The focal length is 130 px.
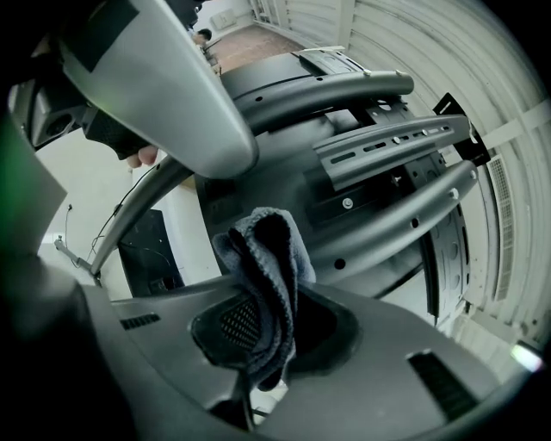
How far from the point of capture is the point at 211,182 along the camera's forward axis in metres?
0.23

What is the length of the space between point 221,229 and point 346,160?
0.22 meters

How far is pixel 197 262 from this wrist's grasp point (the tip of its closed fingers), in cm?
67.5

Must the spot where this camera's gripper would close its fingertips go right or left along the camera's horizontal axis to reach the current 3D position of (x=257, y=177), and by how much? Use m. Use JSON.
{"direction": "left", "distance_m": 0.029}

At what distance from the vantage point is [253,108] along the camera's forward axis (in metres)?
0.13

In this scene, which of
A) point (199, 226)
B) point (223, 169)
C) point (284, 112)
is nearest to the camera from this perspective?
point (223, 169)

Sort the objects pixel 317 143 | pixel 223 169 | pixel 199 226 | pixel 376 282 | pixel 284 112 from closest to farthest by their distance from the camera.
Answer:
pixel 223 169, pixel 284 112, pixel 317 143, pixel 376 282, pixel 199 226

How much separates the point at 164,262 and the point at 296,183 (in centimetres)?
58.1

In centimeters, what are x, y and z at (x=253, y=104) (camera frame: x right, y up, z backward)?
(-3.2, 14.3, -13.2)

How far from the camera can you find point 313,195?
0.671 ft

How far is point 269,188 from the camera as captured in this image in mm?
215

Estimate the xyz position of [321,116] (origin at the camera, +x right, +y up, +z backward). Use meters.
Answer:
(0.089, 0.211, -0.224)

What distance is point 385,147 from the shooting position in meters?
0.14

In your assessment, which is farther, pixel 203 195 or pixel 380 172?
pixel 203 195

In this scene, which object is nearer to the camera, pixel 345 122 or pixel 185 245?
pixel 345 122

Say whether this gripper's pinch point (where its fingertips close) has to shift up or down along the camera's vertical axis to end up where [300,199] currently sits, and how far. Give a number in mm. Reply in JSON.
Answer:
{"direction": "up", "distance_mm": 83}

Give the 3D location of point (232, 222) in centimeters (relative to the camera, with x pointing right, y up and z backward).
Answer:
(-7.9, -0.8, -21.4)

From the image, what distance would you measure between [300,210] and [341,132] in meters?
0.18

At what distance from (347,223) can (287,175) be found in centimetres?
12.6

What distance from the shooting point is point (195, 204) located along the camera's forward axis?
0.74 m

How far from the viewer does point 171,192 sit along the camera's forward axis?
1.920ft

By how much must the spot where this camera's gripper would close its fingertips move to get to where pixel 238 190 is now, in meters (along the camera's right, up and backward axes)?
(-0.064, 0.101, -0.114)

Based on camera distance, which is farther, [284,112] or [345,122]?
[345,122]

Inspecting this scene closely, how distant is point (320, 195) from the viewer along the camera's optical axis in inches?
7.97

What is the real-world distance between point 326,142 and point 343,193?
0.08 meters

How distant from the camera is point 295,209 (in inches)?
8.09

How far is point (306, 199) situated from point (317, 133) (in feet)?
0.45
